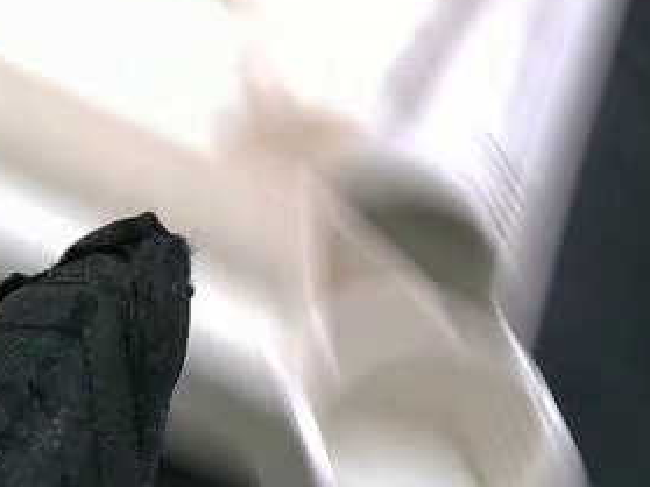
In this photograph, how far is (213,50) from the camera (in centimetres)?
31.3

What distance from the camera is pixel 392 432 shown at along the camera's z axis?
215 millimetres

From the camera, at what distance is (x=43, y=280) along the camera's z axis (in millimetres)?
92

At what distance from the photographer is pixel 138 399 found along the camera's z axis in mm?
91

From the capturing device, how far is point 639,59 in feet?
1.34

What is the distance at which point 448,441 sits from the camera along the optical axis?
0.704ft
